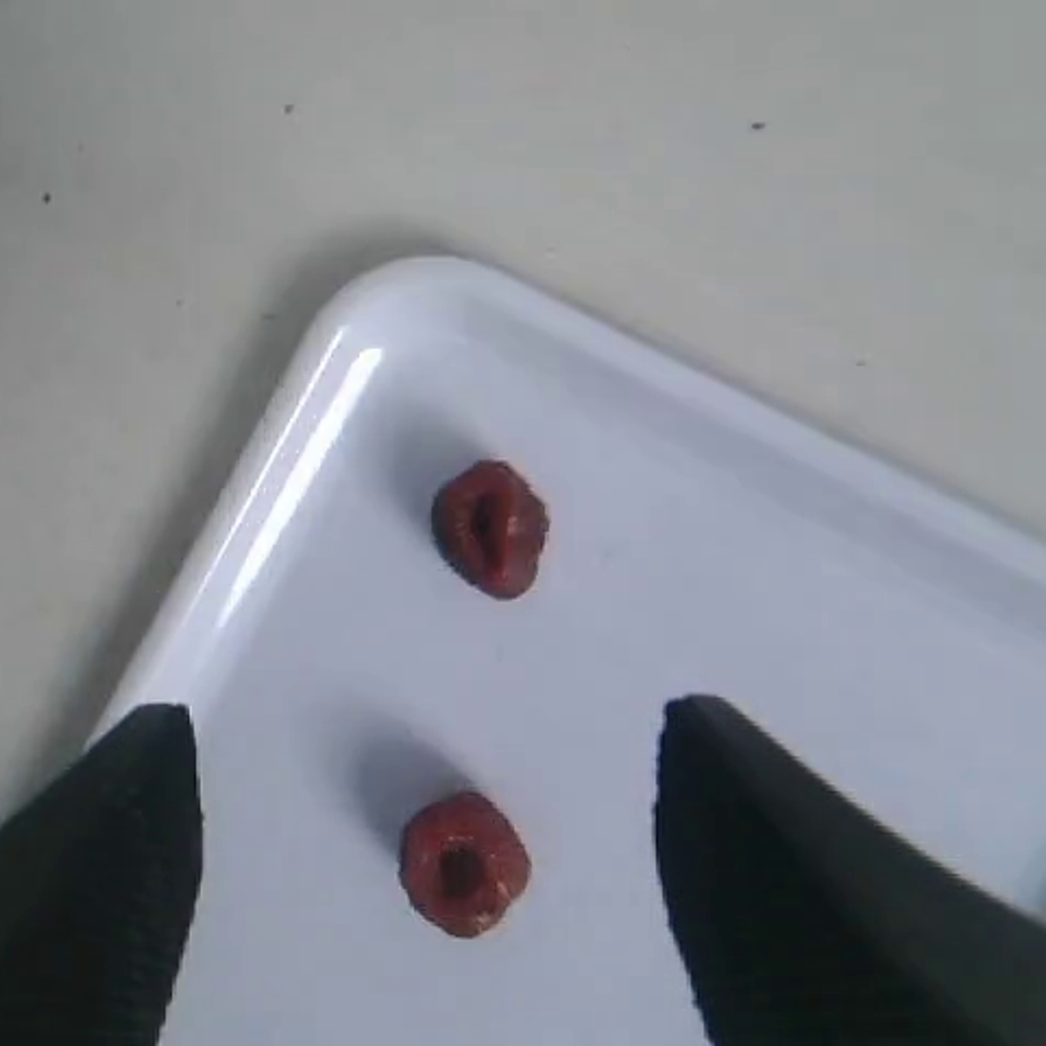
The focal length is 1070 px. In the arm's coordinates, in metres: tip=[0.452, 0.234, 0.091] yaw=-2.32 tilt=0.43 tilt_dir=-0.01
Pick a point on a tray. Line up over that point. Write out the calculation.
Tray: at (737, 556)
Spot straight below the gripper: (569, 623)
Offset right in the image: about 0.034 m
Offset up in the image: about 0.015 m
Image right, in the arm's axes = (cos(yaw), sin(yaw)) = (cos(-2.32), sin(-2.32)) = (-0.681, -0.732)
Image up, in the arm's axes = (-sin(yaw), cos(yaw)) = (0.732, -0.681)
Move = offset right * image right + offset up * image up = 0.034 * (-0.681, -0.732) + 0.015 * (0.732, -0.681) = (-0.012, -0.035) m
New position = tip + move = (0.452, 0.234) + (-0.012, -0.035) = (0.440, 0.199) m
Distance to move = sqrt((-0.012)^2 + (-0.035)^2) = 0.037 m
Lined up before moving (within 0.02 m)? 0.037 >= 0.02, so no
